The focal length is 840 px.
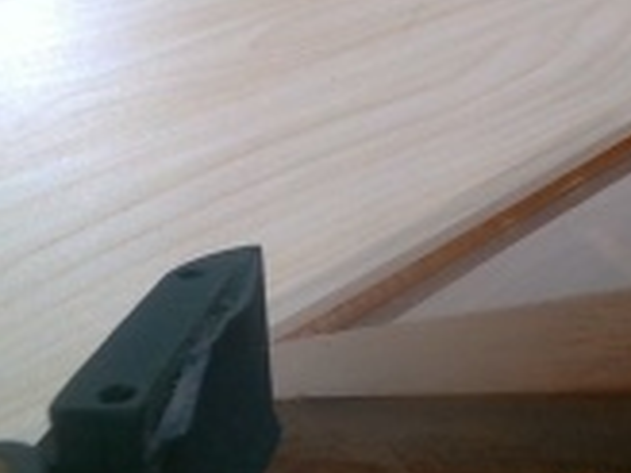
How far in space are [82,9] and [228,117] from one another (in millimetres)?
80

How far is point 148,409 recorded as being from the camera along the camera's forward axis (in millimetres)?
73

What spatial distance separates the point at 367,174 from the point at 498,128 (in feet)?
0.220

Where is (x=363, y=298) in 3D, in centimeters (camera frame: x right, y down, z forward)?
(1.3, 1.5, 20.9)

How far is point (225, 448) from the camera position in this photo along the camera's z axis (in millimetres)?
85

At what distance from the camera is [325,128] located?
0.320 m

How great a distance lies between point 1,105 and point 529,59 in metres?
0.218

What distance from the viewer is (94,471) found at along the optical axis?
0.073 metres

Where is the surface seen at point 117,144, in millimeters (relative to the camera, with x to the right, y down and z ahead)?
(-66, -31, 298)

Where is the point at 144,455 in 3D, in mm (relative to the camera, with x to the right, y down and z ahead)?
(-14, 18, 71)

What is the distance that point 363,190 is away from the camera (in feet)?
0.986

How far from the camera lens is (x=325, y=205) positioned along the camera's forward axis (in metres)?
0.293

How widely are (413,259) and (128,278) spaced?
0.090 m

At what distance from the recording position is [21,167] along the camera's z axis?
284 mm

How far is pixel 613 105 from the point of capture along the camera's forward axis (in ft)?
1.184

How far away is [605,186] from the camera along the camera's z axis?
25.2cm

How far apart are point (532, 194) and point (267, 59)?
141mm

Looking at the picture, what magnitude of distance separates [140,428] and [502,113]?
29.5 centimetres
